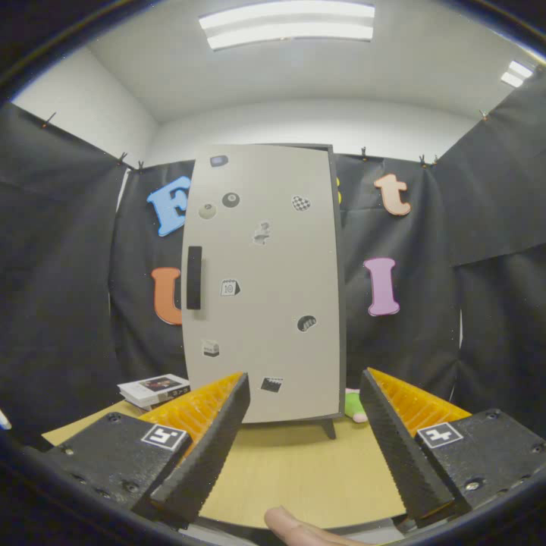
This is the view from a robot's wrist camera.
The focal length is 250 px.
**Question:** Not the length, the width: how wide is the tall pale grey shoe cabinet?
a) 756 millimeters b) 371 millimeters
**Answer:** b

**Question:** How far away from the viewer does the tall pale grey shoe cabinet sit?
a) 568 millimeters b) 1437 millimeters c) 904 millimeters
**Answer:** a

